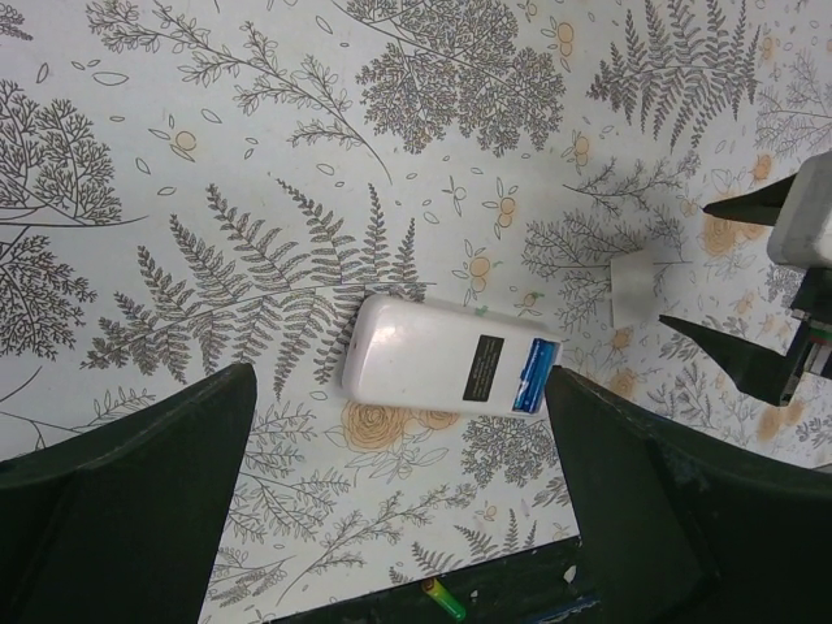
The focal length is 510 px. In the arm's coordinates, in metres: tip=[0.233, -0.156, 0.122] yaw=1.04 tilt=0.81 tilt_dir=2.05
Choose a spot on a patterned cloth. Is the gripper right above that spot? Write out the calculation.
Patterned cloth: at (226, 169)
Where the gripper would land: (295, 311)
Gap right in the picture ≈ -0.027 m
Gap up in the picture ≈ 0.063 m
Picture right, in the arm's axes = (cos(yaw), sin(yaw)) = (cos(1.04), sin(1.04)) = (0.506, 0.862)
Picture up, in the arm's axes = (-sin(yaw), cos(yaw)) = (-0.862, 0.506)
Move = gap right · picture right + gap up · picture up = -0.027 · (0.506, 0.862) + 0.063 · (-0.862, 0.506) = (-0.068, 0.009) m
Goal = tip + move = (0.233, -0.156) + (-0.068, 0.009) = (0.165, -0.147) m
Distance to move = √((-0.068)² + 0.009²) = 0.069 m
Lined up (within 0.02 m)? 0.069 ≥ 0.02, so no
